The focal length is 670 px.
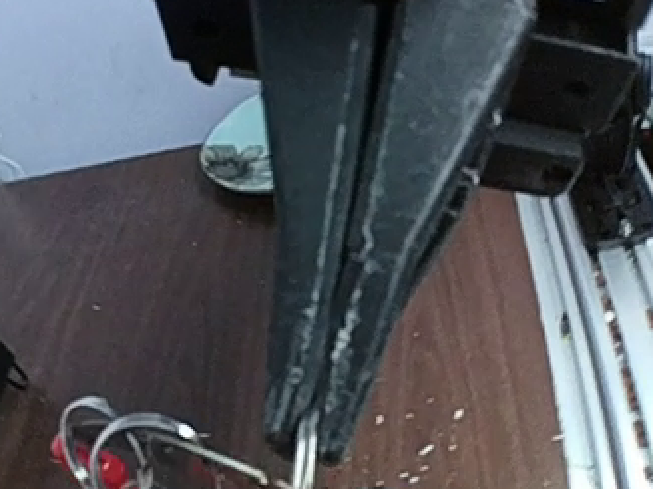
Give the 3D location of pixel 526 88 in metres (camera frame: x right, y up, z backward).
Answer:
(0.042, 0.032, -0.133)

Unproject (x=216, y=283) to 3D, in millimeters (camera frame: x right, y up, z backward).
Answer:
(-97, -35, -583)

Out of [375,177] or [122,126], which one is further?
[122,126]

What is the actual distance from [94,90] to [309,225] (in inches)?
30.81

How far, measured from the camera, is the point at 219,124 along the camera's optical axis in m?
0.82

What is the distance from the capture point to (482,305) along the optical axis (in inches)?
19.55

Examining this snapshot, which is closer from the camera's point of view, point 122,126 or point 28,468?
point 28,468

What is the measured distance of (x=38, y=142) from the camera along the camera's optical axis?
86.0 cm

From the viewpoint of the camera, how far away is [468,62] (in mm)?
97

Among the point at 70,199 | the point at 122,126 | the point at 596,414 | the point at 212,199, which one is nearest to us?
the point at 596,414

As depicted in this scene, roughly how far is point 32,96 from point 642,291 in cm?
74.9

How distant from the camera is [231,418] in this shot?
0.47m

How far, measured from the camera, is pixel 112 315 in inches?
22.99

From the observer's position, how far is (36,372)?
549 millimetres

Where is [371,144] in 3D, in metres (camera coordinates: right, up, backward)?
(0.007, 0.015, -0.098)

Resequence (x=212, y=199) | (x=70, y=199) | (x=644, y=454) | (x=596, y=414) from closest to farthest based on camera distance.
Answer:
1. (x=644, y=454)
2. (x=596, y=414)
3. (x=212, y=199)
4. (x=70, y=199)

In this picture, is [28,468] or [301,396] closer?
[301,396]

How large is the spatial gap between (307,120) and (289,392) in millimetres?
40

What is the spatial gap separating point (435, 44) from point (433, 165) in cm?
1.9

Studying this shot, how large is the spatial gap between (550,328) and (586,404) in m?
0.07

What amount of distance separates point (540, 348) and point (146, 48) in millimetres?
561

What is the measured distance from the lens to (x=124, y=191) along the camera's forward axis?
2.403 ft

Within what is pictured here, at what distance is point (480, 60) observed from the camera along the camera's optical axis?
0.318 ft
